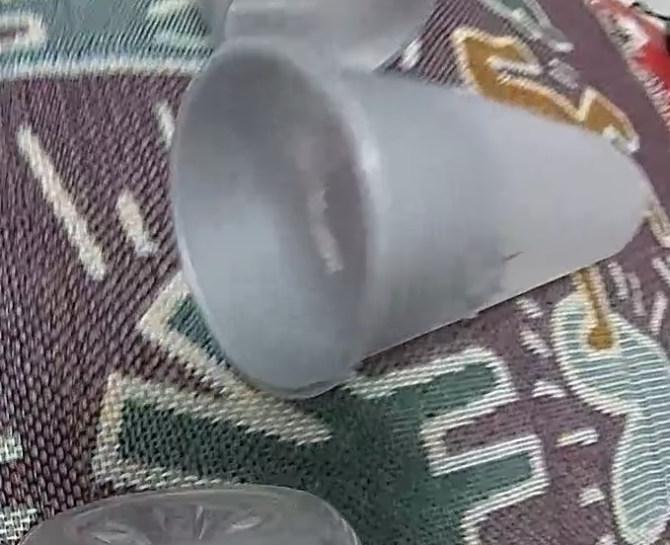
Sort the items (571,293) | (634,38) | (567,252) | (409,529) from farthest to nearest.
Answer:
(634,38)
(571,293)
(567,252)
(409,529)

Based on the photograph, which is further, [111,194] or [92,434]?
[111,194]

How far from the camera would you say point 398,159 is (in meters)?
0.117

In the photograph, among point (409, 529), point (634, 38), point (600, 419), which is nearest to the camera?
point (409, 529)

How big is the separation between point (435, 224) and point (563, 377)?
14.2 centimetres

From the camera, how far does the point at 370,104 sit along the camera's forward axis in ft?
0.393

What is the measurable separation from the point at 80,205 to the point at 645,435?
9.95 inches

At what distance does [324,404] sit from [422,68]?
0.586 ft

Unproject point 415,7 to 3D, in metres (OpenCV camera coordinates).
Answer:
(0.035, -0.100, 0.213)

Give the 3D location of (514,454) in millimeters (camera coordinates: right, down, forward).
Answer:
(67, 61, 207)

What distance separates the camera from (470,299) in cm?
15.6

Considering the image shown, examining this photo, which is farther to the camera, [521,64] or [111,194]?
[521,64]

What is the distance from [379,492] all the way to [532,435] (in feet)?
0.242

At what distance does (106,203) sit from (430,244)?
4.04 inches

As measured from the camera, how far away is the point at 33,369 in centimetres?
14.4

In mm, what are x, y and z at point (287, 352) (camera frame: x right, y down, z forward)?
(-12, 20, 149)

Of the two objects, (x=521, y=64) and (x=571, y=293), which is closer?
(x=571, y=293)

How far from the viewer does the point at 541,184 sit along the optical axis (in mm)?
172

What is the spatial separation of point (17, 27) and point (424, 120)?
157 millimetres

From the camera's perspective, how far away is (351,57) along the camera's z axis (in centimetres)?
22.9

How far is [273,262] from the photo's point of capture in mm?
160

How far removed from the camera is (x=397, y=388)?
0.637 feet

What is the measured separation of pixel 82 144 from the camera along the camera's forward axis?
0.595 ft
